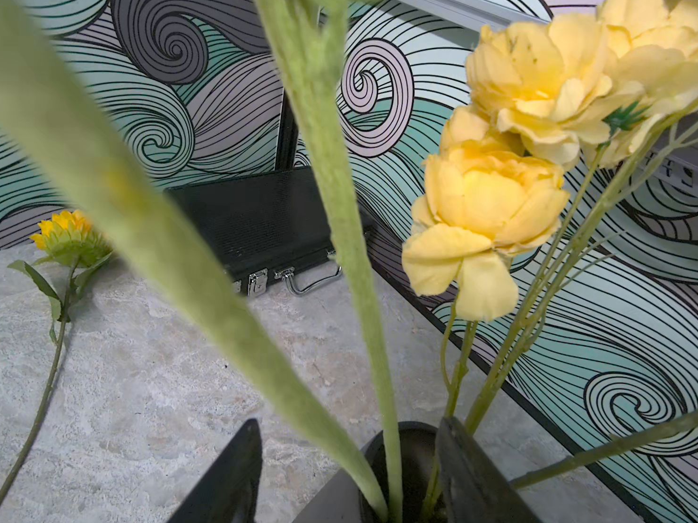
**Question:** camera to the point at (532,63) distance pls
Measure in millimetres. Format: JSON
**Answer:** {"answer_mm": 119}

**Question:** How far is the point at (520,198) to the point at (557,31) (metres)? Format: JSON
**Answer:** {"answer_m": 0.062}

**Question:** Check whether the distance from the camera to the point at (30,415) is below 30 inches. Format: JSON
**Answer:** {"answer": true}

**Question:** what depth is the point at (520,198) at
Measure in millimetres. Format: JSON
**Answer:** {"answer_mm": 110}

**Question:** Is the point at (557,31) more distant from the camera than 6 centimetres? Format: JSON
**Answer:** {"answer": true}

